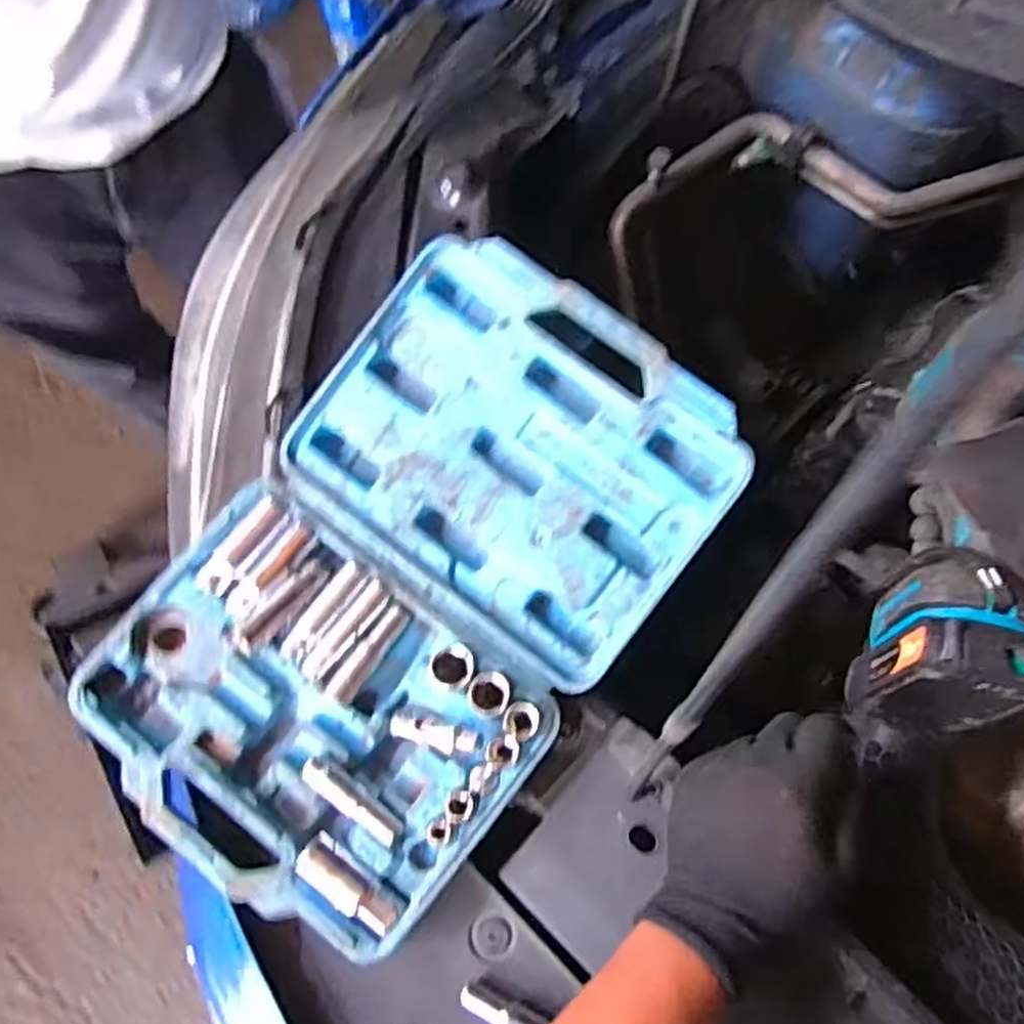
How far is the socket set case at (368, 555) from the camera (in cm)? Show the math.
Endpoints: (628, 319), (197, 870)
Real size ≈ 40.8 cm
Apparent size = sqrt((628 - 197)^2 + (870 - 319)^2) = 700 px
Focal length ≈ 790 px
Depth = focal length * real size / apparent size = 790 * 40.8 / 700 = 46.0 cm
